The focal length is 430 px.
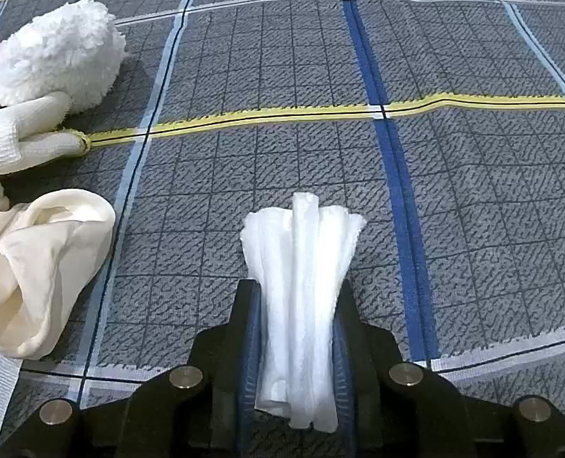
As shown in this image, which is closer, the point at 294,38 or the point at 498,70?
the point at 498,70

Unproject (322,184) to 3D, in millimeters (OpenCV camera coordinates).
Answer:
(15, -16, 155)

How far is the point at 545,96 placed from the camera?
0.561ft

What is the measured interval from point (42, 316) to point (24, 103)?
0.286 feet

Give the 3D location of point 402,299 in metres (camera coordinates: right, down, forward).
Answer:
(0.036, 0.022, 0.127)

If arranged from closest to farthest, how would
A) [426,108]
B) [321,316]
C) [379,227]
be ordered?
[321,316], [379,227], [426,108]

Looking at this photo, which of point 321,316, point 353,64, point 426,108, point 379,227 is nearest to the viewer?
point 321,316

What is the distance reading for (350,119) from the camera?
0.17m

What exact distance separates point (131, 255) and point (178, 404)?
86 mm

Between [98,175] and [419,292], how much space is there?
0.14 metres

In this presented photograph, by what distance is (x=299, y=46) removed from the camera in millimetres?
206

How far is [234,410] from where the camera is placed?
2.81 inches

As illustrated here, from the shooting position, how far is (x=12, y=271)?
11.4 centimetres

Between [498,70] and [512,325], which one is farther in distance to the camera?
[498,70]

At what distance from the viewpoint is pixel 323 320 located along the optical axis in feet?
0.33

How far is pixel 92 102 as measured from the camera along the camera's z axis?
18.9 cm

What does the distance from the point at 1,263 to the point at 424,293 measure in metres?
0.13

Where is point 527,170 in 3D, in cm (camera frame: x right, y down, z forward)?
(9.7, -2.1, 14.8)

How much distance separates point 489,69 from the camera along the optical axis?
0.18 meters

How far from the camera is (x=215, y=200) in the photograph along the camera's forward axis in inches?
6.12

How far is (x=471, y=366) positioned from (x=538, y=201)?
70mm

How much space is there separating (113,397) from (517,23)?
0.907 ft

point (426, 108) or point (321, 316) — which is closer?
point (321, 316)
